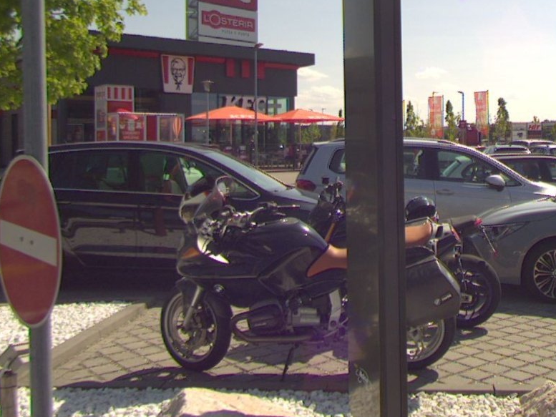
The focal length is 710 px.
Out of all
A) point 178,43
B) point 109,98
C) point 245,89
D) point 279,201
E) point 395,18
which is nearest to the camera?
point 395,18

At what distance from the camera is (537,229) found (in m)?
6.89

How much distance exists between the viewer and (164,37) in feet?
121

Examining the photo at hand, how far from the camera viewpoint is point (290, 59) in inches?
1635

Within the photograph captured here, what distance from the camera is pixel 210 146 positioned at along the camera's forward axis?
8398 millimetres

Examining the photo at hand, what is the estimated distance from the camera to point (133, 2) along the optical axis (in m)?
3.73

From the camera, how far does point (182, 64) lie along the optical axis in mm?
39108

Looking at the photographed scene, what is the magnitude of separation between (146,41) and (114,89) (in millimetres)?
5813

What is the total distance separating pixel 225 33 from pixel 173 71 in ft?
132

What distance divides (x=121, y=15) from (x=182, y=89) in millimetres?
35961

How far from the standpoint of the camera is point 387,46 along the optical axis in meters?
3.00

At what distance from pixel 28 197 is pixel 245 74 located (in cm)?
3418

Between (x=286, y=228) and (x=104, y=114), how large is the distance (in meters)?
27.9

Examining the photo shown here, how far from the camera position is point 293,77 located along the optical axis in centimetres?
4338

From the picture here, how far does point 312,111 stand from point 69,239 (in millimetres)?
31702

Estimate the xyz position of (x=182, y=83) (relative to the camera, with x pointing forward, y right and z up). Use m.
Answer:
(39.18, -5.09, 6.61)

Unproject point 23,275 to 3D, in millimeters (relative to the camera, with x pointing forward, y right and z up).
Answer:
(8033, -2648, -652)

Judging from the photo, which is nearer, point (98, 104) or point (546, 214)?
point (546, 214)

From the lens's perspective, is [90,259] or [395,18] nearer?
[395,18]

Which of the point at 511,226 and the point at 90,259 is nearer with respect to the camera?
the point at 511,226

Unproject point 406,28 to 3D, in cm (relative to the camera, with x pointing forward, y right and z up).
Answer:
(305, 57, 76)

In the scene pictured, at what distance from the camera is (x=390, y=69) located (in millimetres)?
3014

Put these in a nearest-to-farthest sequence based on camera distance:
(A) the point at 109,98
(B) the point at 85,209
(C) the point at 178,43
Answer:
(B) the point at 85,209 → (A) the point at 109,98 → (C) the point at 178,43
